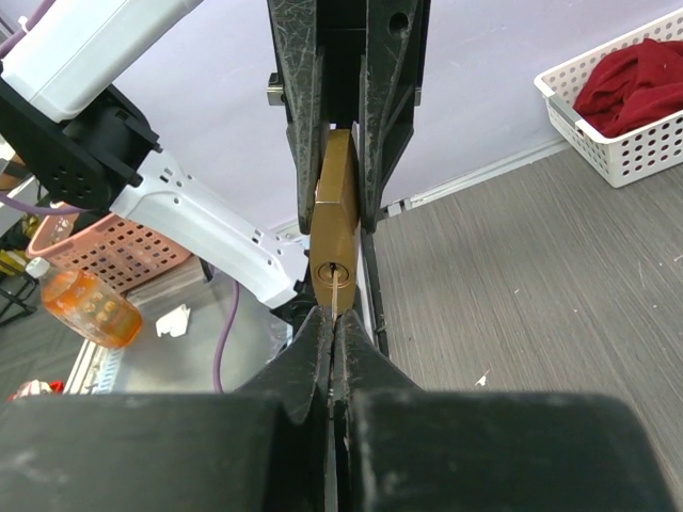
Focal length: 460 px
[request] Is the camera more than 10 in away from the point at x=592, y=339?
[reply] yep
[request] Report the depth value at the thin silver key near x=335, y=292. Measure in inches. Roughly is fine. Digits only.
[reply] 7
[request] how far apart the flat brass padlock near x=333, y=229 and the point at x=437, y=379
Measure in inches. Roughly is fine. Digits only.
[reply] 16
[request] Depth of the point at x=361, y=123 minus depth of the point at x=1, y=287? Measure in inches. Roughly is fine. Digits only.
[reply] -125
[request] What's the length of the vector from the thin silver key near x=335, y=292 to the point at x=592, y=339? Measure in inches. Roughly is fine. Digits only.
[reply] 16
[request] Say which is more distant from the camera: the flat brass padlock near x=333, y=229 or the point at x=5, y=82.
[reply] point at x=5, y=82
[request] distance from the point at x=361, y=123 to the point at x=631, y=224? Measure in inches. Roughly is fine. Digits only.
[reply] 19
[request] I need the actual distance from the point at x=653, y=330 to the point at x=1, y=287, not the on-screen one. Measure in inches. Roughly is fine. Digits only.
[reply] 159
